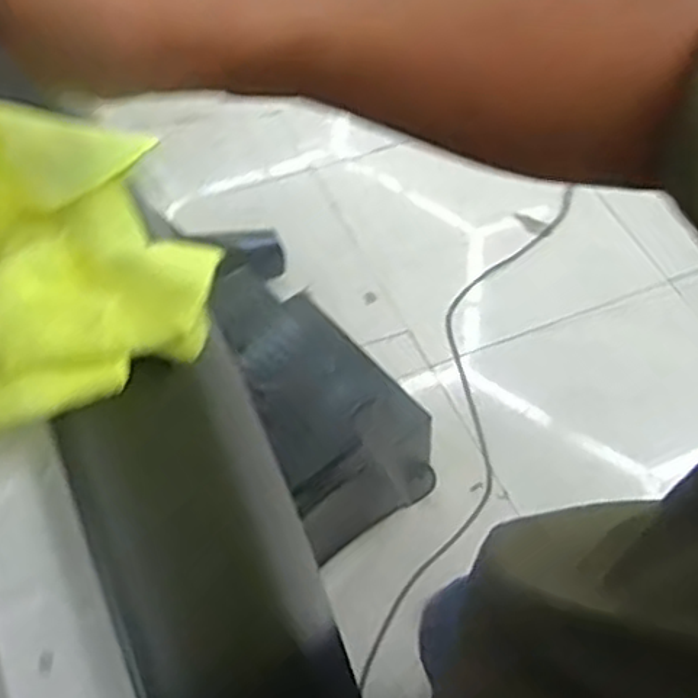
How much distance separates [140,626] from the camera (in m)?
0.370

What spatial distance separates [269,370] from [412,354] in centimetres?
58.1

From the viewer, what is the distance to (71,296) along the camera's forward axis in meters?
0.402

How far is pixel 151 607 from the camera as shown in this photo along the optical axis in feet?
1.255

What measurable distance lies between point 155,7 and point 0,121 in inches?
6.83

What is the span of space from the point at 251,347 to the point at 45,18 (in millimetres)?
930

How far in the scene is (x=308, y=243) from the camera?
6.000ft

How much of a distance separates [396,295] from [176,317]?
1392 mm

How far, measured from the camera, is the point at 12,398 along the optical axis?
0.396 metres

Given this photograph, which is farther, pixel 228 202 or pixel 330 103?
pixel 228 202

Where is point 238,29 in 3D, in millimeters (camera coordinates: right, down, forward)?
(-45, -129, 341)

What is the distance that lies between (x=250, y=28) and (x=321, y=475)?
0.933 metres

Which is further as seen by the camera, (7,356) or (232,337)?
(232,337)

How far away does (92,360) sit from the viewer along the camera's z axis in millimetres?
402

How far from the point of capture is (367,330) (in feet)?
6.126

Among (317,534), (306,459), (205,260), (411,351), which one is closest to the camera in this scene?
(205,260)

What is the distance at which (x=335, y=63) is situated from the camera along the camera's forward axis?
35.0cm

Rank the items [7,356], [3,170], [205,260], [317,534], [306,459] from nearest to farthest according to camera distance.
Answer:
[7,356] → [3,170] → [205,260] → [306,459] → [317,534]

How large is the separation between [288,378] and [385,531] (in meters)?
0.471

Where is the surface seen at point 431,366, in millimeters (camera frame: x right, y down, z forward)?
(173, 37, 1793)

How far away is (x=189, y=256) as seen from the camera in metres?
0.559

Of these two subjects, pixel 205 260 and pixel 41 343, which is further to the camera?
pixel 205 260

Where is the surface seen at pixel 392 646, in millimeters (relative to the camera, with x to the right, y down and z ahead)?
(72, 497, 1409)
